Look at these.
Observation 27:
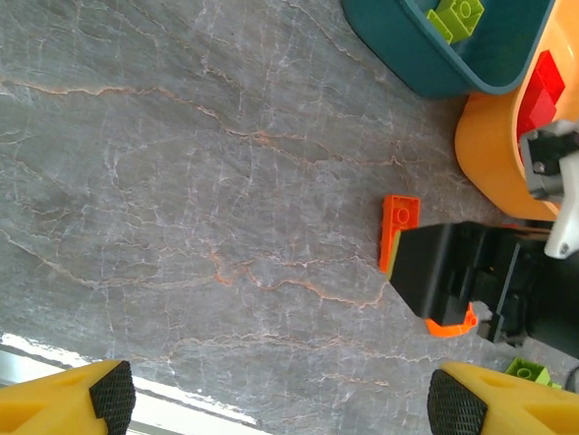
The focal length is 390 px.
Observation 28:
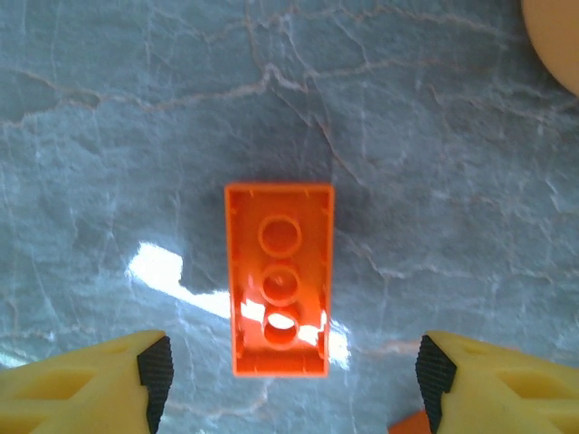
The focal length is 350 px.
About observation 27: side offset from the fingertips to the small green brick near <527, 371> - 26.6 centimeters to the right.
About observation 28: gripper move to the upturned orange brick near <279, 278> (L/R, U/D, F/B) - 0.5 centimeters to the left, then 0.5 centimeters up, then 2.3 centimeters forward.
